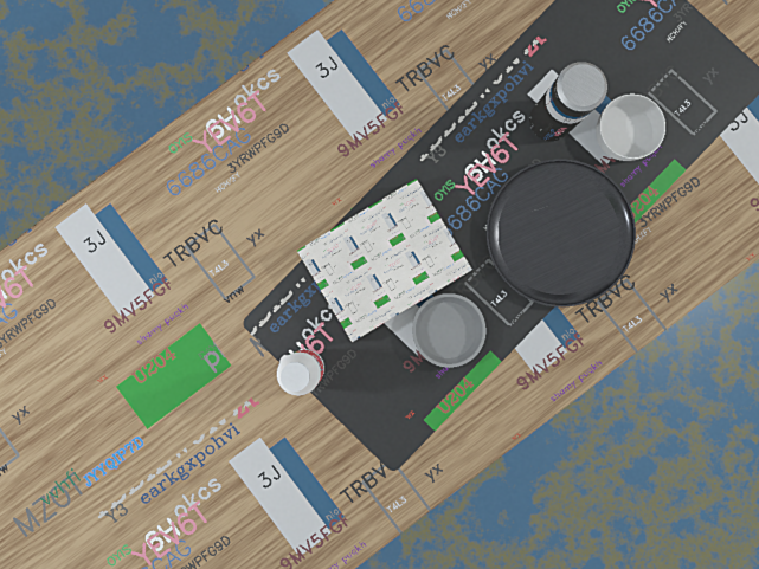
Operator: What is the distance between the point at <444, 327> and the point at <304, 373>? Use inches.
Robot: 8.2 inches
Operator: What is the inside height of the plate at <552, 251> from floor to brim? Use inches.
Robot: 0.4 inches
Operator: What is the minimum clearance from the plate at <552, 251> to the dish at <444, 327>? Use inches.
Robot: 1.8 inches
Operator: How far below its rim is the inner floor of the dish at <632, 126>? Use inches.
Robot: 1.0 inches
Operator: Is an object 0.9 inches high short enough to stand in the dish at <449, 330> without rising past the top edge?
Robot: No
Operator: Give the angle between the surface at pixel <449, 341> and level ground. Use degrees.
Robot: 0 deg
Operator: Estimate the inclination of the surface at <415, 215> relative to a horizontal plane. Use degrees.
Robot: 0 deg
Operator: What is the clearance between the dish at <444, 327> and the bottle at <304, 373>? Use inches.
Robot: 4.4 inches
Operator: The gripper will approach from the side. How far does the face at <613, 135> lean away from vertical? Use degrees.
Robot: 90 deg
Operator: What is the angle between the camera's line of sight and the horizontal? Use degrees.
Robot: 87 deg
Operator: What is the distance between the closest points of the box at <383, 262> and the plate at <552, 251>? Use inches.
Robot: 1.2 inches
